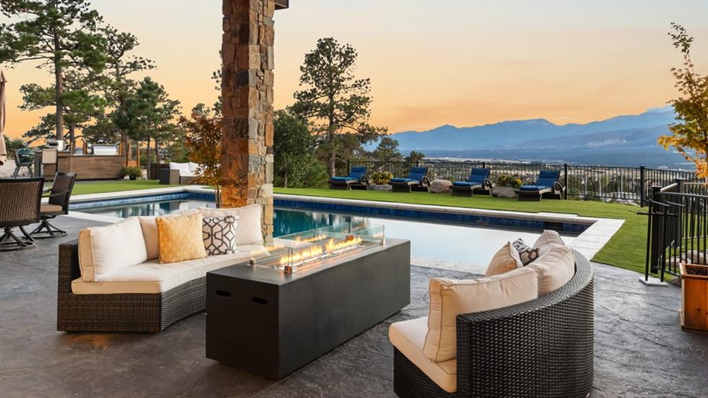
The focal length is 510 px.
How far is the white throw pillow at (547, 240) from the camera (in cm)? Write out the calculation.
Endpoints: (532, 247), (562, 237)
Real span ≈ 19.8 cm
Span in pixels = sqrt((562 - 532)^2 + (247 - 237)^2) = 32 px
Distance from the camera = focal length * real span / span in pixels = 510 * 19.8 / 32 = 315.6 cm
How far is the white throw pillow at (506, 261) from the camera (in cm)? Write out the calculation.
Endpoints: (484, 274), (520, 260)
Real span ≈ 22.6 cm
Span in pixels = sqrt((520 - 484)^2 + (274 - 260)^2) = 39 px
Distance from the camera = focal length * real span / span in pixels = 510 * 22.6 / 39 = 295.5 cm
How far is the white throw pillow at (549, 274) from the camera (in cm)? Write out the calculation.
Endpoints: (525, 268), (568, 247)
Real span ≈ 25.8 cm
Span in pixels = sqrt((568 - 525)^2 + (268 - 247)^2) = 48 px
Distance from the camera = focal length * real span / span in pixels = 510 * 25.8 / 48 = 274.1 cm
